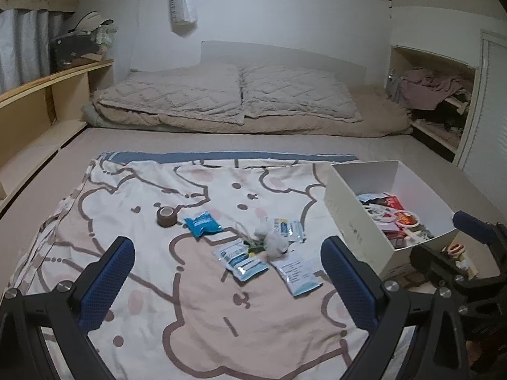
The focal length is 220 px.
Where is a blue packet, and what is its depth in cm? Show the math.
Position in the image: (202, 223)
Edges: (188, 229), (216, 221)
Apparent span = √((216 - 188)² + (229 - 221)²) = 29 px
Actual span ≈ 6.4 cm
Distance = focal length · actual span / apparent span = 220 · 6.4 / 29 = 48.6 cm
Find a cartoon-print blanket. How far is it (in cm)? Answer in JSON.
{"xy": [191, 307], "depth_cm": 30.8}
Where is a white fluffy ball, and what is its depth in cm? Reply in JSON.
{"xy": [273, 242], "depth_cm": 39.7}
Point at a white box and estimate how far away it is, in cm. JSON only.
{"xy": [348, 220], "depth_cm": 43.5}
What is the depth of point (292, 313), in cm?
30.0
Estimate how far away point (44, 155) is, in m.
0.635
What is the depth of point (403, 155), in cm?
86.8
